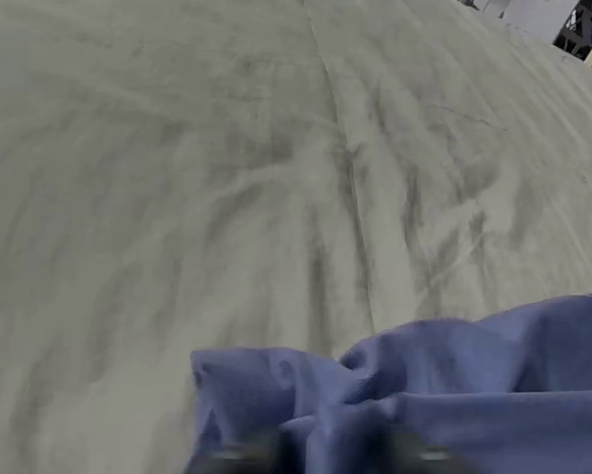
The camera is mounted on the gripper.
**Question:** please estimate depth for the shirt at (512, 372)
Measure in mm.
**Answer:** 149 mm.

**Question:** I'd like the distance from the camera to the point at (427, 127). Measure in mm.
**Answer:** 317 mm.

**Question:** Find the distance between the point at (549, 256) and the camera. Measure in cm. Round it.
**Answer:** 25 cm from the camera.

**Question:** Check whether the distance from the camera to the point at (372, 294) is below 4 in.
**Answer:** No

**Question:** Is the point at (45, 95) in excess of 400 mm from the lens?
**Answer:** No

